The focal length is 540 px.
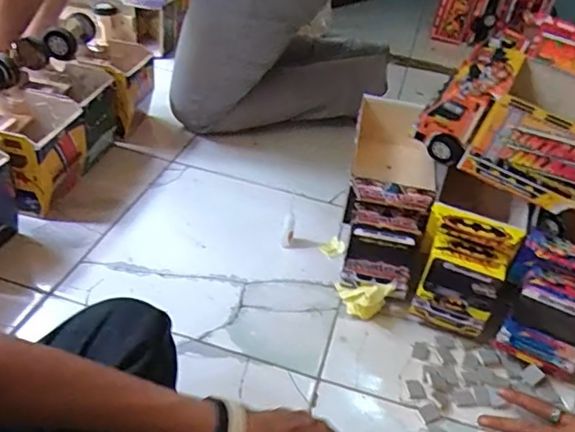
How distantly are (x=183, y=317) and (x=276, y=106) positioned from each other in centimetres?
54.8

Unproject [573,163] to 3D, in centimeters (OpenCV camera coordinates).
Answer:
(36.3, -6.7, 68.6)

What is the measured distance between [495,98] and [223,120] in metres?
0.57

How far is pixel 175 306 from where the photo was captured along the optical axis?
2.523ft

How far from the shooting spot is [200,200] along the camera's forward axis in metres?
0.96

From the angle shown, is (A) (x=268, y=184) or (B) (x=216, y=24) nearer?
(B) (x=216, y=24)

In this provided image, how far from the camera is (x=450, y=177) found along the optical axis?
2.793 feet

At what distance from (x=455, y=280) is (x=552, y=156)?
202 millimetres

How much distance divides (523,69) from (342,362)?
467 millimetres

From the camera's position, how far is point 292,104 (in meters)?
1.14

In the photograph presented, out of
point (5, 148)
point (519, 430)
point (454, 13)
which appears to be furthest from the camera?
point (454, 13)

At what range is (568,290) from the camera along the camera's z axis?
69.4cm

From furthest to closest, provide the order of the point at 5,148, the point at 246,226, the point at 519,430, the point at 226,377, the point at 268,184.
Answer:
the point at 268,184
the point at 246,226
the point at 5,148
the point at 226,377
the point at 519,430

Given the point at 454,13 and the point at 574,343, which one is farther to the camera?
the point at 454,13

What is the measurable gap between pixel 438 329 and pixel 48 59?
2.817 ft

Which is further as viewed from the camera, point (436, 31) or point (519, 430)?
point (436, 31)

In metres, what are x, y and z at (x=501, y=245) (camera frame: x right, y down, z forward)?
(0.280, 0.039, 0.705)

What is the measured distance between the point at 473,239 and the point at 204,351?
38.9cm

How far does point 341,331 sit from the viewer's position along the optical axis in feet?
2.52

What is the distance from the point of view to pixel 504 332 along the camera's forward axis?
0.72 metres

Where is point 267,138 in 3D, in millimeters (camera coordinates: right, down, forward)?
(-43, -164, 1136)

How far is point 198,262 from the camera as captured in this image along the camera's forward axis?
0.83 meters

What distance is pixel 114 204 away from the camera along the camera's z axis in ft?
3.06
